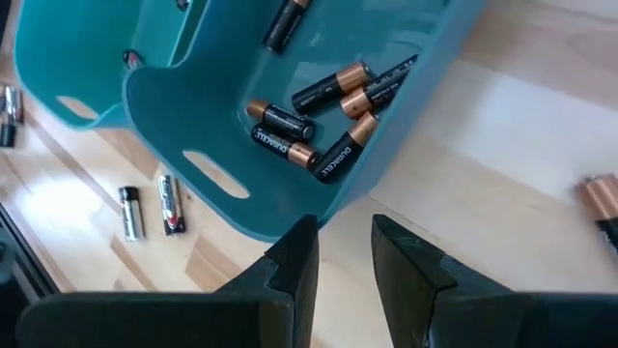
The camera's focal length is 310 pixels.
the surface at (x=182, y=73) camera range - 18cm
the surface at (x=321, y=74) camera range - 20cm
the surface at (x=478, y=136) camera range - 16cm
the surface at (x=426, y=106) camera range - 17cm
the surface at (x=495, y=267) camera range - 15cm
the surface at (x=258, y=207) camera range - 15cm
